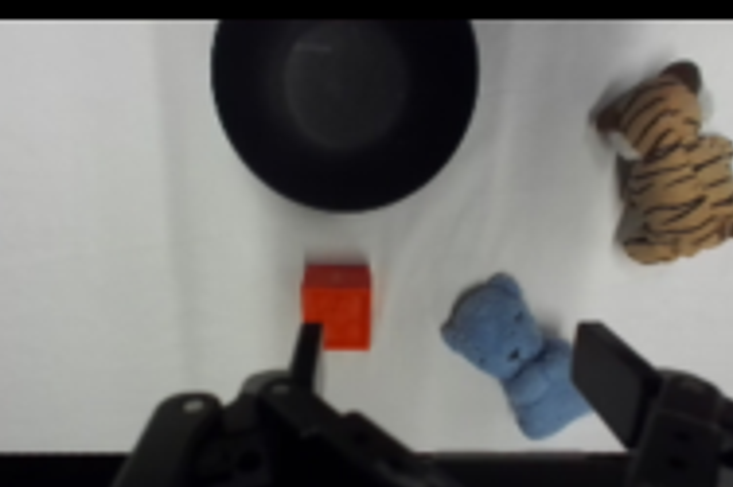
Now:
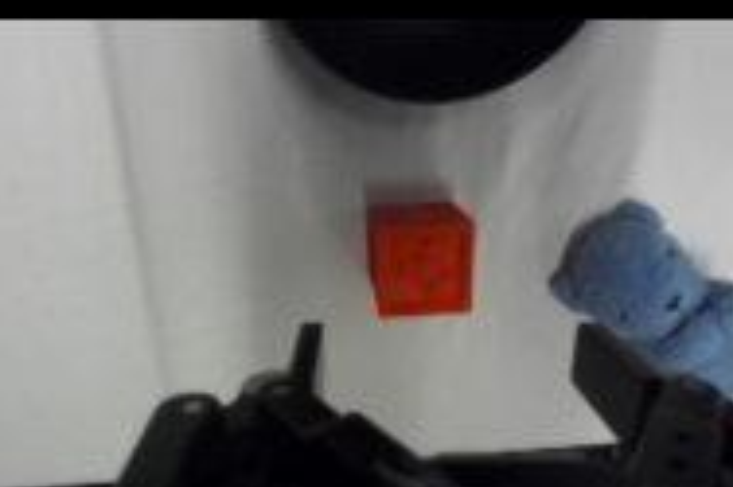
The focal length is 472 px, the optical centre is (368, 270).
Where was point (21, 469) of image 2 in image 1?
[31, 439]
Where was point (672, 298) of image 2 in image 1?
[513, 351]
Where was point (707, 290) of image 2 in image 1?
[543, 346]
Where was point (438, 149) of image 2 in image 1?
[359, 228]
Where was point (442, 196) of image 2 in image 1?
[361, 261]
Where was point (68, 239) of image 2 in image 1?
[83, 271]
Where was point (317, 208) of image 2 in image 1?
[269, 263]
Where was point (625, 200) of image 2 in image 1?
[499, 273]
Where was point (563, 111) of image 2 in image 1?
[450, 208]
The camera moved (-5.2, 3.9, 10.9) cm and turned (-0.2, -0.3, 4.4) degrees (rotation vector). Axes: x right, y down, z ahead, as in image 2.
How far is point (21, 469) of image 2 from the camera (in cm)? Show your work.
Match in image 1: (31, 439)
Lens distortion: small
With the camera's turn undone = (31, 439) rotated by (0.2, 0.3, -4.4) degrees = (49, 462)
Disparity in x = 49 − 21 = 28 px
Pixels from centre = 49 − 368 = -319 px
Depth = (focal length × move right − pixels from centre × move ahead) / disparity = (472 × (-5.2) − (-319) × 10.9) / 28 = (-2454.4 − (-3477.1)) / 28 = 1022.7 / 28 = 36.5 cm
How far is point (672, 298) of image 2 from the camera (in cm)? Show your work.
Match in image 1: (513, 351)
Lens distortion: small
With the camera's turn undone = (513, 351) rotated by (0.2, 0.3, -4.4) degrees = (521, 338)
Disparity in x = 521 − 672 = -151 px
Pixels from centre = 521 − 368 = 153 px
Depth = (focal length × move right − pixels from centre × move ahead) / disparity = (472 × (-5.2) − 153 × 10.9) / (-151) = (-2454.4 − 1667.7) / (-151) = -4122.1 / (-151) = 27.3 cm
